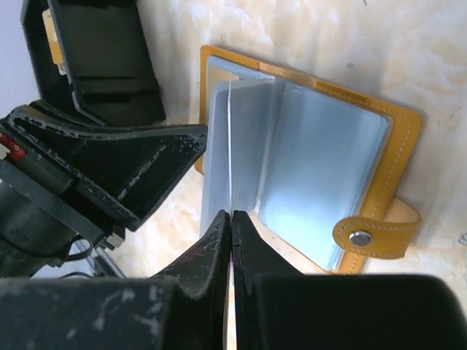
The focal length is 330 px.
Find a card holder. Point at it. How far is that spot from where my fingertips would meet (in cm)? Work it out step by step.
Where the fingertips would meet: pixel (234, 215), depth: about 14.9 cm
Card holder: pixel (302, 164), depth: about 19.1 cm
Ahead = object depth - fingertip depth = 19.1 - 14.9 = 4.2 cm
Right of the fingertips: about 3.8 cm
Down from the fingertips: about -2.4 cm
Straight-line distance = sqrt(ahead^2 + right^2 + down^2) = sqrt(4.2^2 + 3.8^2 + (-2.4)^2) = 6.2 cm
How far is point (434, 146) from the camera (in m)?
0.14
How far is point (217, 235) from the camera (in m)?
0.11
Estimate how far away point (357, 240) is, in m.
0.14
